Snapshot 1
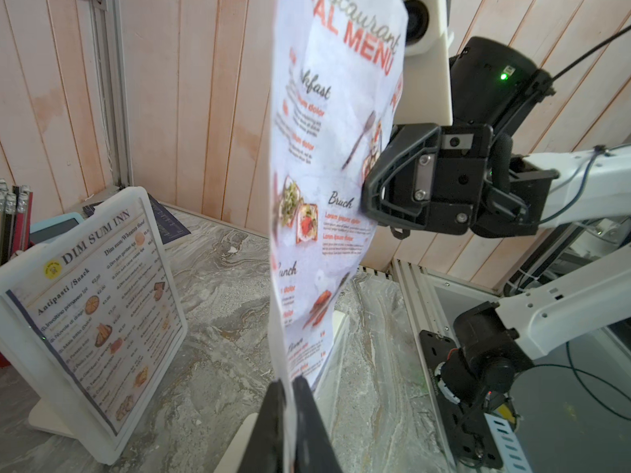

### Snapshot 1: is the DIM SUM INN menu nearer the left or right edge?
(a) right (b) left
(b) left

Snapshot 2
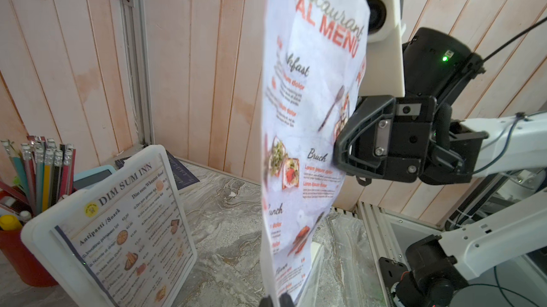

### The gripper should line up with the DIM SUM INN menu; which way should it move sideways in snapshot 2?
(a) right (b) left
(b) left

